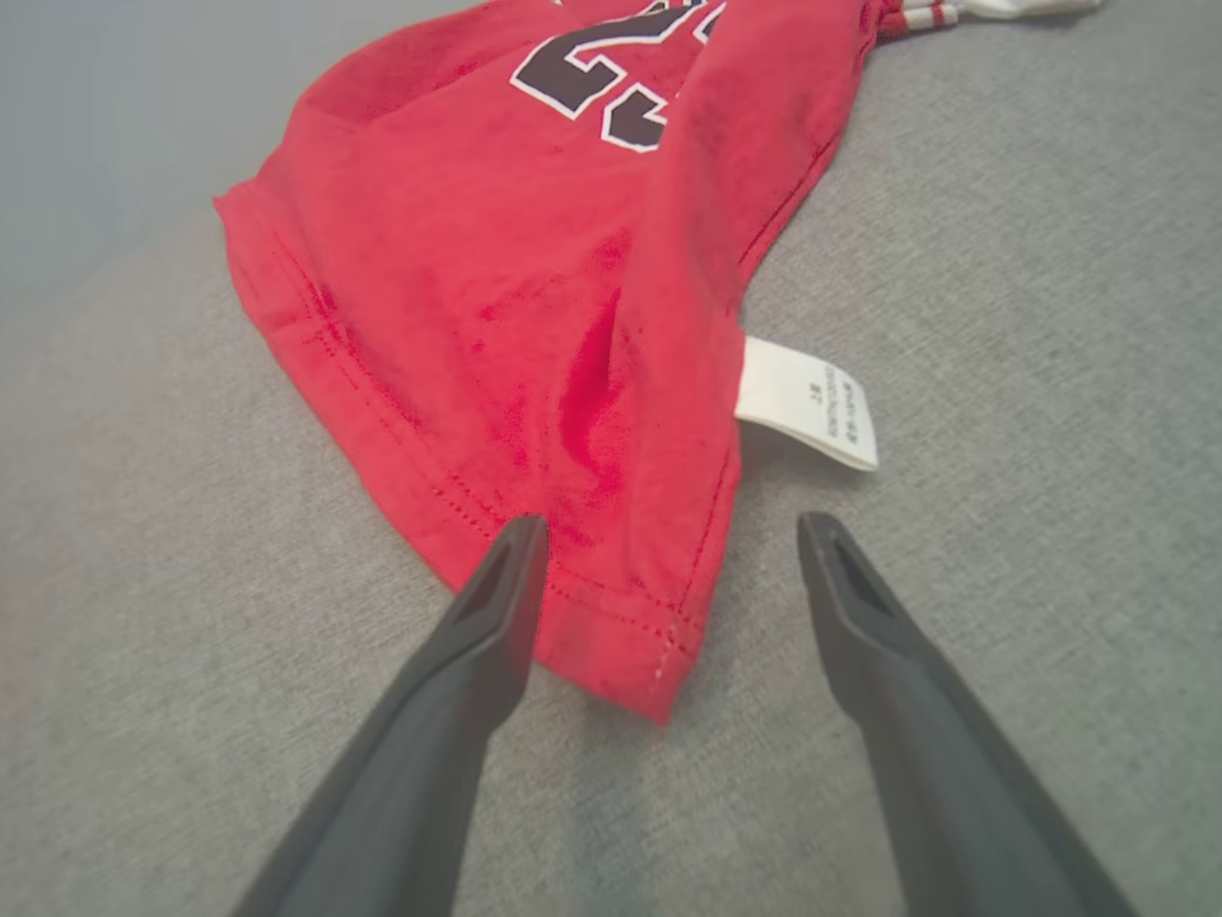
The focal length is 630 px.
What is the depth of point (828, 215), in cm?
17.2
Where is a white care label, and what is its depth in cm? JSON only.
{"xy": [802, 396], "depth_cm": 12.7}
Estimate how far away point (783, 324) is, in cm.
15.4
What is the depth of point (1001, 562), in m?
0.116
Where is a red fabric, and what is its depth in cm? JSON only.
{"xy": [490, 263], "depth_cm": 18.3}
